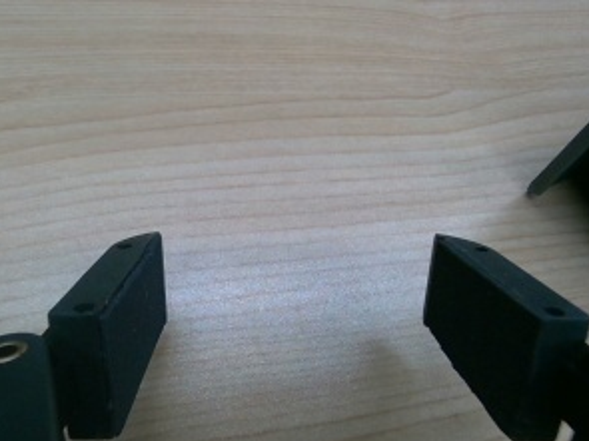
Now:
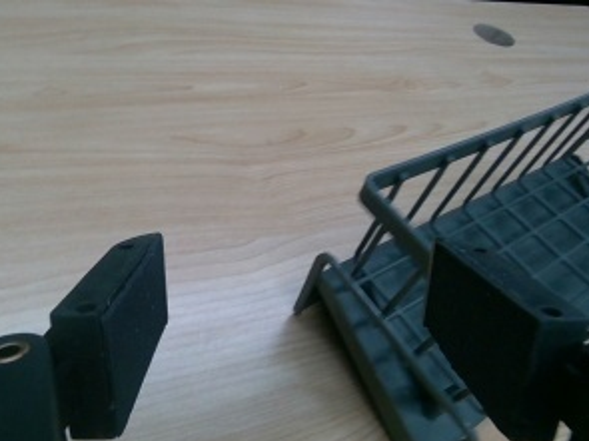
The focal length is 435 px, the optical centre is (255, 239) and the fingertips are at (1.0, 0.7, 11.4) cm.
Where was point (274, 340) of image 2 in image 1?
[501, 229]
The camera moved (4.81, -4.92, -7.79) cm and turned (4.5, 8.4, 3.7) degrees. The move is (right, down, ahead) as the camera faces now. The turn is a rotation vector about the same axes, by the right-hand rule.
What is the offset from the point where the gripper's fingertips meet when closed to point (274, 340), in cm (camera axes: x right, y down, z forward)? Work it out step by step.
In image 1: (501, 229)
Lens distortion: small
Corrected for the turn = (501, 229) rotated by (-4.5, -8.4, -3.7) degrees = (423, 250)
Disparity in x = 423 − 274 = 149 px
Pixels from centre = 423 − 255 = 168 px
Depth = (focal length × move right − pixels from centre × move ahead) ÷ disparity = (435 × 4.81 − 168 × (-7.79)) ÷ 149 = (2092.35 − (-1308.72)) ÷ 149 = 3401.07 ÷ 149 = 22.8 cm
Right of the camera = (x − centre x) × depth ÷ focal length = (274 − 255) × 22.8 ÷ 435 = 1.0 cm
Down from the camera = (y − centre y) × depth ÷ focal length = (340 − 239) × 22.8 ÷ 435 = 5.3 cm
Offset = (right, down, depth) − fingertips = (1.0, 5.3, 22.8) − (1.0, 0.7, 11.4) = (0.0, 4.6, 11.4) cm
Would the fingertips close on that exact spot? no
